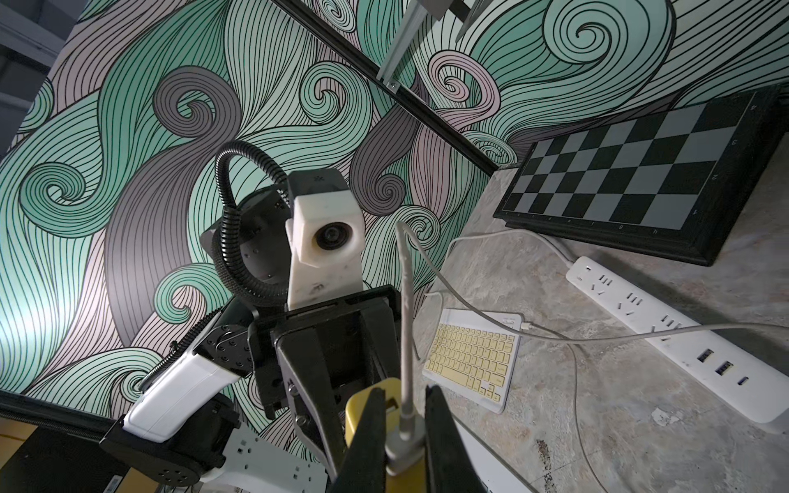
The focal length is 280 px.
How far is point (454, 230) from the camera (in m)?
0.848
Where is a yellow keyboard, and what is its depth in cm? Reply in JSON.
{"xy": [469, 358], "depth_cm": 52.8}
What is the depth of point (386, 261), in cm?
81.1
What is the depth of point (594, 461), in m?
0.300
